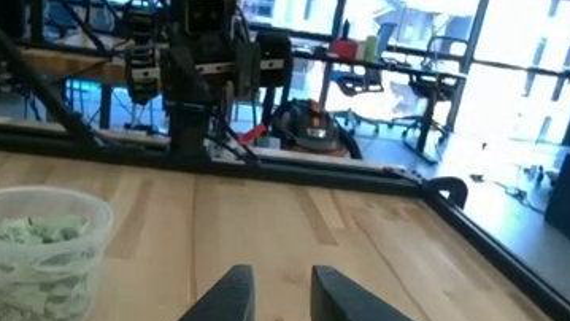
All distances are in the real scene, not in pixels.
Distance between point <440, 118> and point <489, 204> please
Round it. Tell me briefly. Somewhere around 1.1m.
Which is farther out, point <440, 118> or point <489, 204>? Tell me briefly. Point <440, 118> is farther.
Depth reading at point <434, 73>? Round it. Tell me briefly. Around 4.5m.
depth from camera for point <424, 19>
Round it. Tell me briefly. 4.6m, roughly.
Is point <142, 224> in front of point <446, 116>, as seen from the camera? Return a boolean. true
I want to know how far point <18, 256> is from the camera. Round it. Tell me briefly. Looks like 0.3m.
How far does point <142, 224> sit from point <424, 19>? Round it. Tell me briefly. The distance is about 4.4m.
